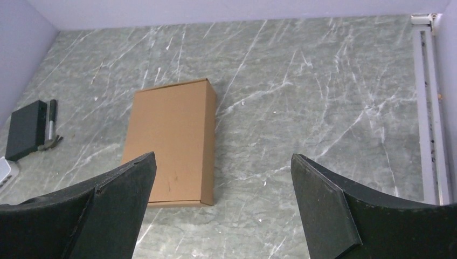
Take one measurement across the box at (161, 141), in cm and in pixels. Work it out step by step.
Real size ≈ 19.1 cm
Opposite edges: (125, 141), (214, 143)
Size in the image = √((214 − 125)² + (143 − 141)²) = 89 px
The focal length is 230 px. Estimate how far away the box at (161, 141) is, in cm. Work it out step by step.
Depth = focal length × real size ÷ size in the image = 230 × 19.1 ÷ 89 = 49.4 cm
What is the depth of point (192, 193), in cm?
41.6
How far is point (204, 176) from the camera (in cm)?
43.7
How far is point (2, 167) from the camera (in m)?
0.627
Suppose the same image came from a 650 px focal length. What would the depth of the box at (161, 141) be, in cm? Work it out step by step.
Depth = focal length × real size ÷ size in the image = 650 × 19.1 ÷ 89 = 139.5 cm
